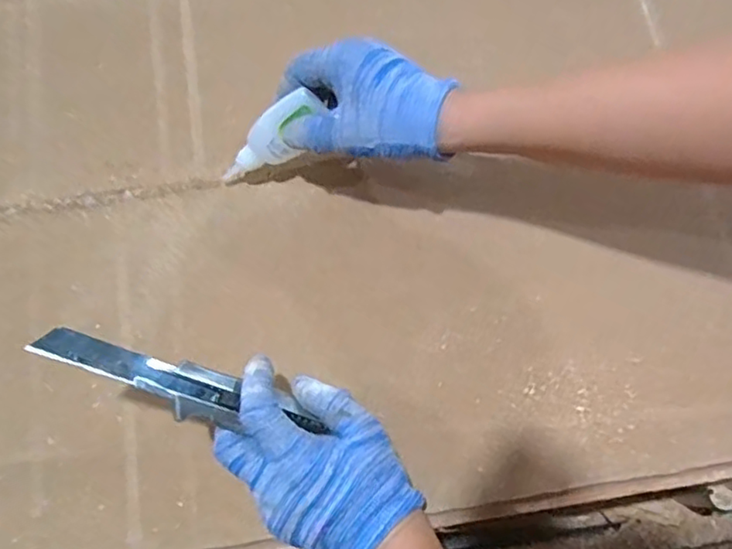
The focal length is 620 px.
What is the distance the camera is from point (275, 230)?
0.471m

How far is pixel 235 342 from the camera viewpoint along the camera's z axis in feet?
1.464

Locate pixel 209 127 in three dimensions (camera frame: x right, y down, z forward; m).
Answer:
(-0.127, -0.120, 0.499)

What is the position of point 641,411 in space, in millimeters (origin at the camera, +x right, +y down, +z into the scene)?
(193, 96, 431)

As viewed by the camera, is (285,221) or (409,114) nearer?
(409,114)

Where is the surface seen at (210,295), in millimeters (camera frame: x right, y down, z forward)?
(-116, 16, 458)

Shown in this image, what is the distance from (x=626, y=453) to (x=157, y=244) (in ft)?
1.216

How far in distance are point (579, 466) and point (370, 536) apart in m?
0.156

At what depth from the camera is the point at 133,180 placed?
481mm

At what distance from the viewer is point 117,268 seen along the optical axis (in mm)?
464

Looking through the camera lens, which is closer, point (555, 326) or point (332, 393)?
point (332, 393)

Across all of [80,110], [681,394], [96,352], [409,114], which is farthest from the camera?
[80,110]

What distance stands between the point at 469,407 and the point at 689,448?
15.2 centimetres

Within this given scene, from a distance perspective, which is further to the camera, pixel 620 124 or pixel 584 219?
pixel 584 219

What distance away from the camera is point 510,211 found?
18.77 inches

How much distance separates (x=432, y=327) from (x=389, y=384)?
0.173 feet

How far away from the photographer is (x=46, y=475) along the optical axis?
0.420 metres

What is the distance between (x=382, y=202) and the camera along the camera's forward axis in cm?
47.8

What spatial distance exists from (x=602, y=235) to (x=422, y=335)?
0.529 ft

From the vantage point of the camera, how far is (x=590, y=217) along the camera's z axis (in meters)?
0.479

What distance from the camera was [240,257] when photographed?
46.7 cm

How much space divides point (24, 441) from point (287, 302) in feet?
0.669

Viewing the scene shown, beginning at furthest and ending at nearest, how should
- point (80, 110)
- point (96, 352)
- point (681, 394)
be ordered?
point (80, 110), point (681, 394), point (96, 352)
